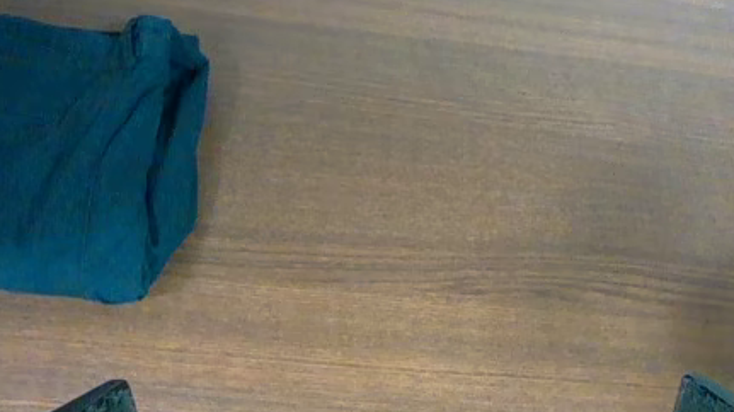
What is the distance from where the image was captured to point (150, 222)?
400mm

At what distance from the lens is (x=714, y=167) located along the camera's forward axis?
1.653 ft

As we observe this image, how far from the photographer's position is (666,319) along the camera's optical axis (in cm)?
42.2

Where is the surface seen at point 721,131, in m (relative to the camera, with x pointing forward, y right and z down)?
(0.527, 0.356, -0.075)

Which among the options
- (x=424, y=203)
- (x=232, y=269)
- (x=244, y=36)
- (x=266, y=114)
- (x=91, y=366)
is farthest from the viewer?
(x=244, y=36)

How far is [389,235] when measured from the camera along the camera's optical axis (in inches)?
17.48

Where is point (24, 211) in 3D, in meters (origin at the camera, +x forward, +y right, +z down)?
(0.380, -0.224, 0.004)

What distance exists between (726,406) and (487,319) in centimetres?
34.5

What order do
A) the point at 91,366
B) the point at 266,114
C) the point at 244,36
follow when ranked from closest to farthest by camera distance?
the point at 91,366, the point at 266,114, the point at 244,36

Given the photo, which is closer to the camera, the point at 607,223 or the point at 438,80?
the point at 607,223

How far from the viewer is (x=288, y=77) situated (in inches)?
20.52

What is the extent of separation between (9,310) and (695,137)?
600 mm

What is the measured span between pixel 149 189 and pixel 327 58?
21.5 cm

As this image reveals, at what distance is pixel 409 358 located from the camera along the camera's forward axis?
15.55 inches

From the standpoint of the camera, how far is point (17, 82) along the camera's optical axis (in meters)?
0.45

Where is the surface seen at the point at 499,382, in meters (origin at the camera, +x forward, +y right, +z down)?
(0.390, 0.096, 0.127)

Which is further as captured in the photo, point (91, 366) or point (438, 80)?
point (438, 80)

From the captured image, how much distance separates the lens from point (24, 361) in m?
0.38

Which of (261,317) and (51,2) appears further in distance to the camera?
(51,2)

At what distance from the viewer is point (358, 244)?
17.27 inches

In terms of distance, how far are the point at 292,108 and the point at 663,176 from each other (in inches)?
13.69

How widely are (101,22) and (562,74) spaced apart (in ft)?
1.47

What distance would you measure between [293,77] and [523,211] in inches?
9.58
